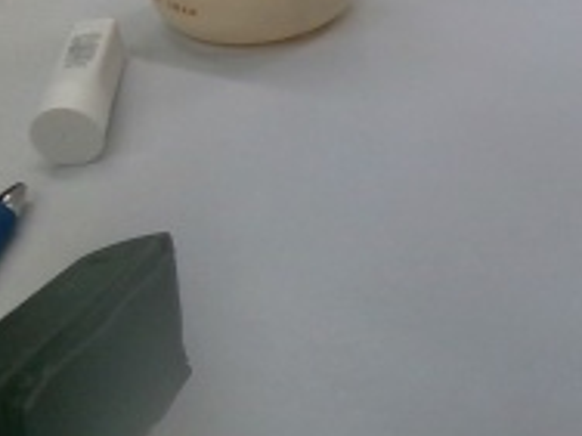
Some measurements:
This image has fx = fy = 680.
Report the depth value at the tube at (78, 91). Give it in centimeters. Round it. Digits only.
27
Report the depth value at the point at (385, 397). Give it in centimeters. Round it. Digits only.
17
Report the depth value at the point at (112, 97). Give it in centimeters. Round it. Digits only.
29
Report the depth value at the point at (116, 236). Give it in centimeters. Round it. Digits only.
23
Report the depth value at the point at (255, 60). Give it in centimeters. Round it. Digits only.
32
